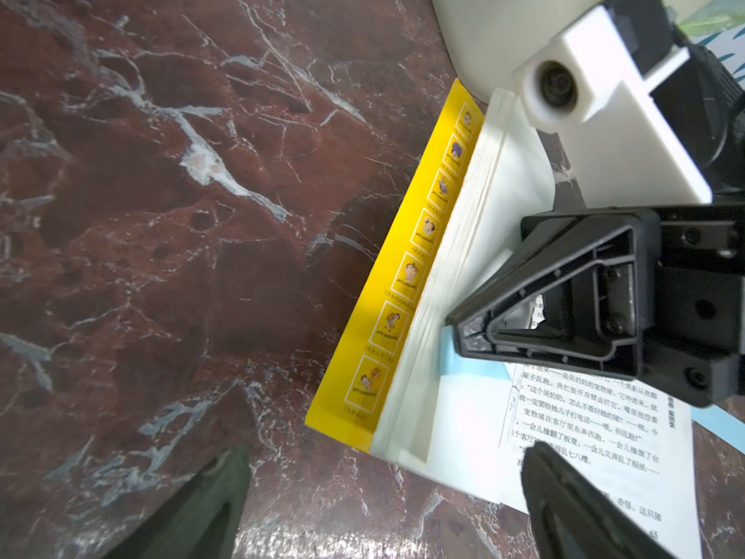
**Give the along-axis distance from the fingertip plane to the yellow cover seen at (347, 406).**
3.9 cm

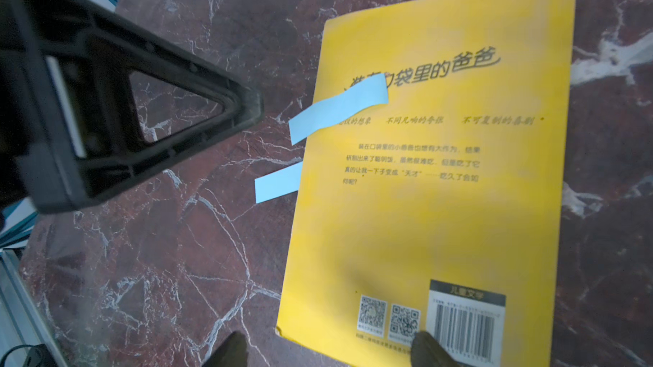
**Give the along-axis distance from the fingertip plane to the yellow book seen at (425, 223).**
5.3 cm

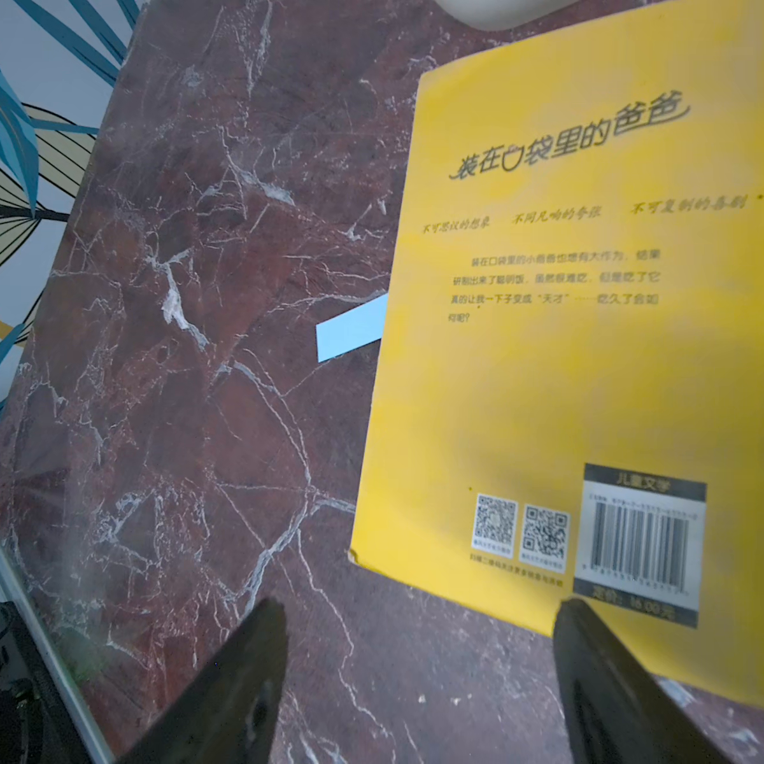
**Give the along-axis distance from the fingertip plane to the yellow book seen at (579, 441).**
5.8 cm

